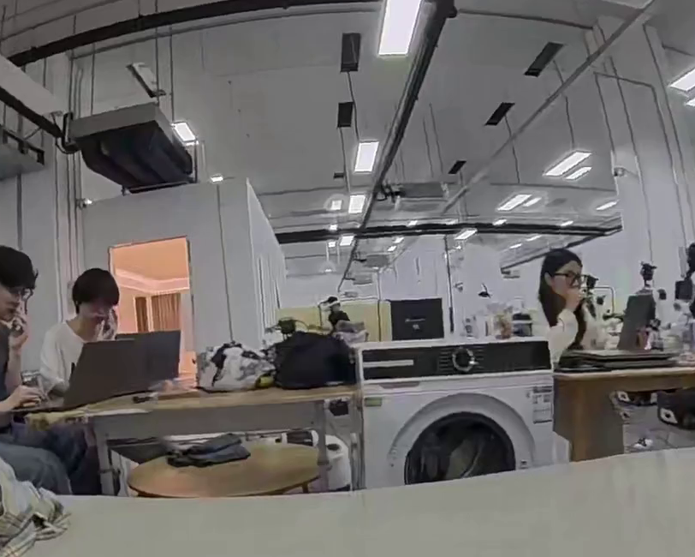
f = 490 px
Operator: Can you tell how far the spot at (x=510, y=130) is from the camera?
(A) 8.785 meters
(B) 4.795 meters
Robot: A
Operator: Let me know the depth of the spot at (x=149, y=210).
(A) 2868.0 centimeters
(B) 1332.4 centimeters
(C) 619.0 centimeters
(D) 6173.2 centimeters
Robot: C
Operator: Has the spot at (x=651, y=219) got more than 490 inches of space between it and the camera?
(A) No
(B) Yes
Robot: A
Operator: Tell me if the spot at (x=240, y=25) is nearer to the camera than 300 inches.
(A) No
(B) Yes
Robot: B
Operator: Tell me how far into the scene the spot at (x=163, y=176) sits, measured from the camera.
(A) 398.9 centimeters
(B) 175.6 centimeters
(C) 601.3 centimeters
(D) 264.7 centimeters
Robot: C
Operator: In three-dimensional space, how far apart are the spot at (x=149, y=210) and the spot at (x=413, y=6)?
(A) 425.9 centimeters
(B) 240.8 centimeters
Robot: A
